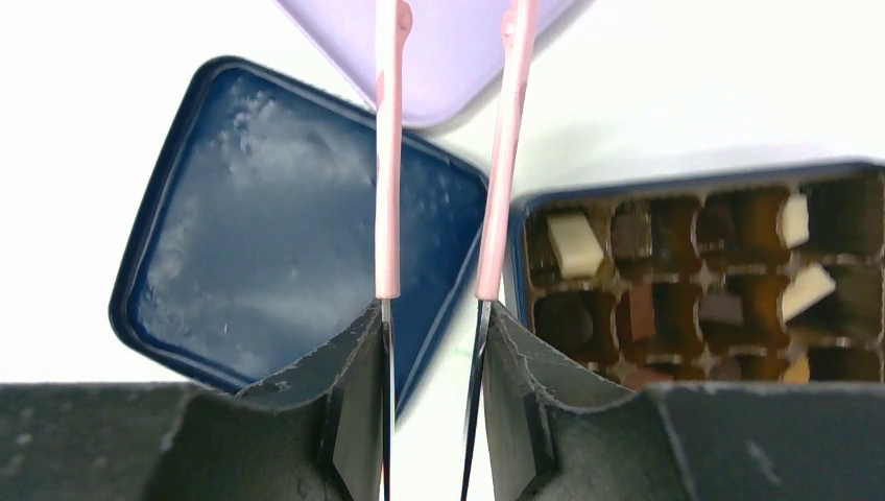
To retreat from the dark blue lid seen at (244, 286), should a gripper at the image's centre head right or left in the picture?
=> Right
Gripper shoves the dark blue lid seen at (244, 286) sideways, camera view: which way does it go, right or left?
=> Left
